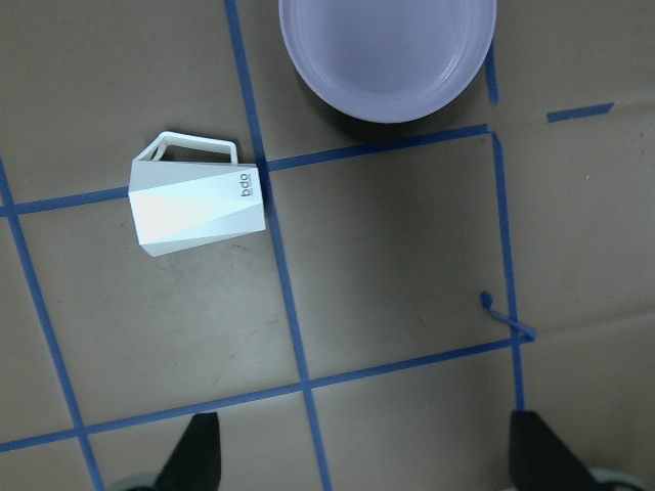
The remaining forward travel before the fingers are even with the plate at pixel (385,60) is 12.5 inches.
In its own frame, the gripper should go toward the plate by 1.6 inches right and 8.1 inches up.
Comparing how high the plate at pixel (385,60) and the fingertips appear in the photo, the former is higher.
